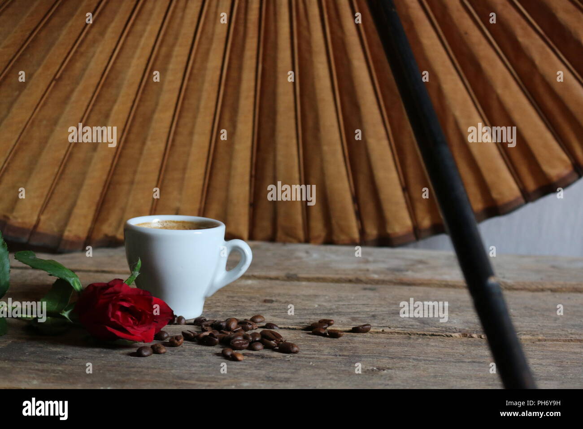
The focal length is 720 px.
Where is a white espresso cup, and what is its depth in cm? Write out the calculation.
Position in the image: (183, 260)
Endpoints: (126, 246), (241, 274)
Apparent size = √((241 - 126)² + (274 - 246)²) = 118 px
Physical size ≈ 8.3 cm
Depth = focal length · physical size / apparent size = 720 · 8.3 / 118 = 50.6 cm
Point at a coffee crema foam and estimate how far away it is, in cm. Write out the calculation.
Position in the image: (179, 225)
Endpoints: (135, 224), (218, 225)
Apparent size = √((218 - 135)² + (225 - 224)²) = 83 px
Physical size ≈ 6.3 cm
Depth = focal length · physical size / apparent size = 720 · 6.3 / 83 = 54.7 cm
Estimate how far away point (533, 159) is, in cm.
66.1
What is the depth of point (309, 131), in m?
0.731
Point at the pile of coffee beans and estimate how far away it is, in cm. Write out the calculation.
Position in the image: (238, 335)
Endpoints: (137, 349), (369, 328)
Apparent size = √((369 - 137)² + (349 - 328)²) = 233 px
Physical size ≈ 15.4 cm
Depth = focal length · physical size / apparent size = 720 · 15.4 / 233 = 47.6 cm
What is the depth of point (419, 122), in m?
0.298
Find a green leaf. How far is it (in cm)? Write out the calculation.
Position in the image: (50, 268)
Endpoints: (16, 252), (82, 286)
Apparent size = √((82 - 16)² + (286 - 252)²) = 74 px
Physical size ≈ 4.9 cm
Depth = focal length · physical size / apparent size = 720 · 4.9 / 74 = 47.7 cm
